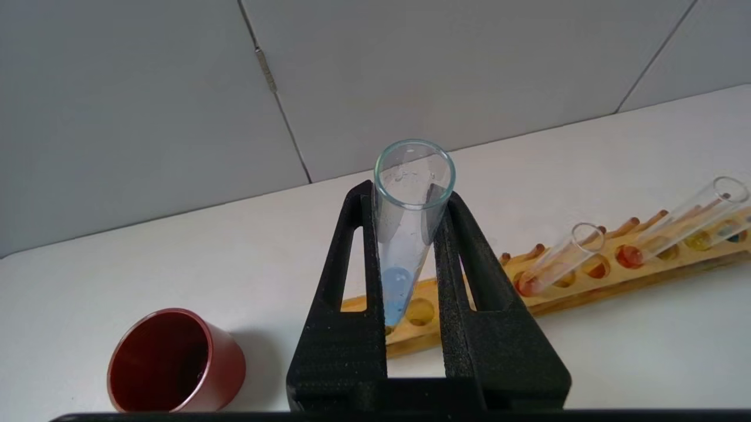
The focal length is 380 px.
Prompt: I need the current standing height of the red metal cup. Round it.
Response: 10 centimetres

